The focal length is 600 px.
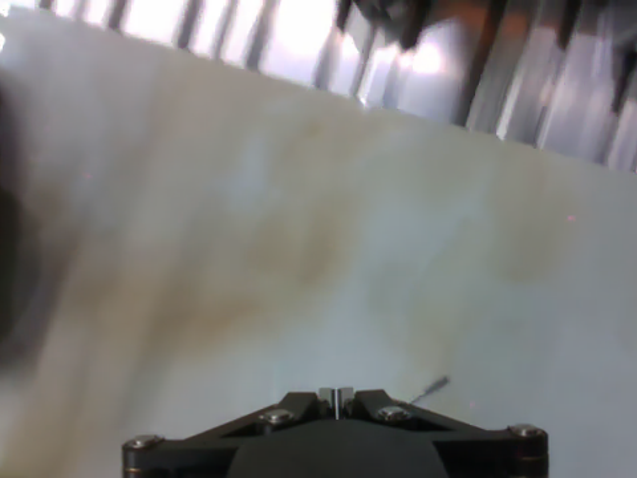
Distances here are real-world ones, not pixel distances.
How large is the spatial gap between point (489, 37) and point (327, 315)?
0.583ft

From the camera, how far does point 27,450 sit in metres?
0.341

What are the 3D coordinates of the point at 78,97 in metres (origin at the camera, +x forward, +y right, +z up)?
(0.339, -0.132, 0.078)

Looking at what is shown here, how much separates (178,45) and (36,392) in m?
0.207

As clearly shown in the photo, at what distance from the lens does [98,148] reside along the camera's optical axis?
13.33 inches

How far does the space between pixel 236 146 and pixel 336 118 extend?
0.057 m

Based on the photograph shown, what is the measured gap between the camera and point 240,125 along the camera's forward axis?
33.4 cm

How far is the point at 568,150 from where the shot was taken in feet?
1.067

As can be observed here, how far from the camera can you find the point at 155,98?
13.26 inches

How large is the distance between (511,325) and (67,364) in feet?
0.806

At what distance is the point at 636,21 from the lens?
0.984 ft

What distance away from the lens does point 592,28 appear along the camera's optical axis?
0.324 m

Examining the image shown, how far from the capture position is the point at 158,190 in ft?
1.105

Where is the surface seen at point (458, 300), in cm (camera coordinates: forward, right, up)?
(32.7, 7.7, -3.4)

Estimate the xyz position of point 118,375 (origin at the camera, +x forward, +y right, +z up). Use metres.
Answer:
(0.338, -0.110, -0.075)

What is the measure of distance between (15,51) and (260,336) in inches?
8.21

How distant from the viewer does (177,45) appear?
337mm

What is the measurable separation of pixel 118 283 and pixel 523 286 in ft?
0.732
